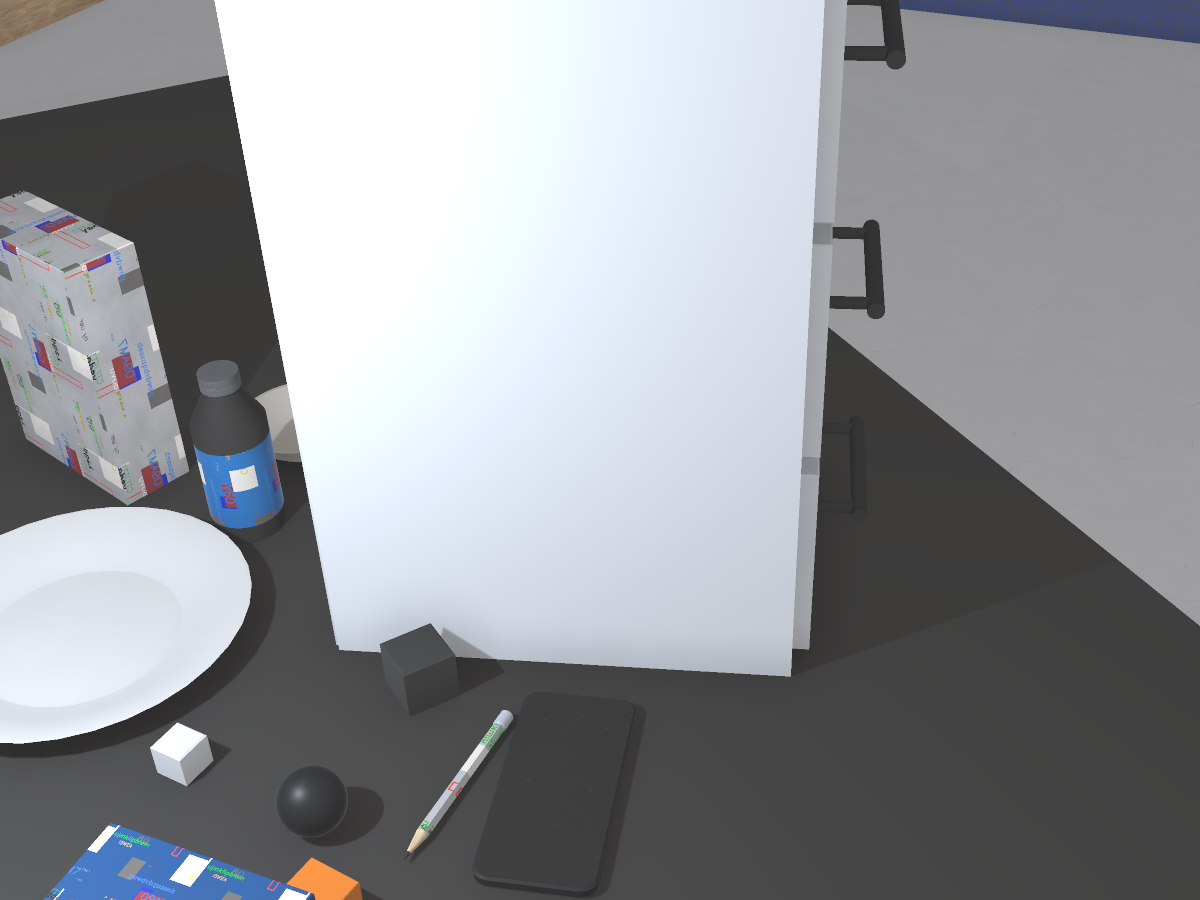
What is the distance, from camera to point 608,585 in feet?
3.15

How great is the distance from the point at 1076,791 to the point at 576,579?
33.6 centimetres

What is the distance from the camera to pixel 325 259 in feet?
2.78

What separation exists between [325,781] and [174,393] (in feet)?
1.79

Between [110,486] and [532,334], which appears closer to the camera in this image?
[532,334]

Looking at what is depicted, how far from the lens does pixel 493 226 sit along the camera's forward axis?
0.82m

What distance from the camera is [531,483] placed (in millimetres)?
921

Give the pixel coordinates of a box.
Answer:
(84, 350)

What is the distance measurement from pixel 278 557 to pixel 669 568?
33.2 cm

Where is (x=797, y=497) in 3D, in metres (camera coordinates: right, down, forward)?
(0.121, 0.029, 0.902)

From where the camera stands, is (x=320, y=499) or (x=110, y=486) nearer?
(x=320, y=499)

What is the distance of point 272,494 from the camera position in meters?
1.12

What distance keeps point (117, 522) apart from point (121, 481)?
0.05 m

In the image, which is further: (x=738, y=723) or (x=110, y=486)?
(x=110, y=486)

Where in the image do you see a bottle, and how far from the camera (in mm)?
[236, 456], 1083 mm

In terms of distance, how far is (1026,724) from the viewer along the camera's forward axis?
94.4 centimetres

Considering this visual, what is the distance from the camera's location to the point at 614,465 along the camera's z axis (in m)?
0.91

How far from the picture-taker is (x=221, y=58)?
3745mm

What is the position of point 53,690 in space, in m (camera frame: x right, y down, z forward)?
(-0.370, 0.163, 0.997)
